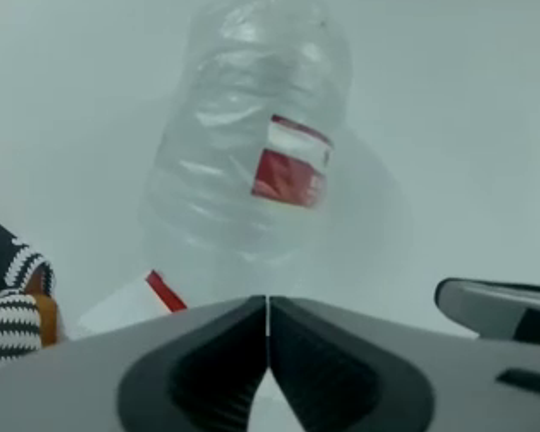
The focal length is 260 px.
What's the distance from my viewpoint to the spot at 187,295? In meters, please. About 0.339 m.
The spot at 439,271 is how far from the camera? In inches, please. About 22.6 in.
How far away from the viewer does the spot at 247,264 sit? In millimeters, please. About 335 mm.
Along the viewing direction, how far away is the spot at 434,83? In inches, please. About 20.6 in.
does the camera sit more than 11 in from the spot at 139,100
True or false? True.
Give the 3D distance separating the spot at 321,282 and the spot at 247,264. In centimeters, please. About 30.9 cm.
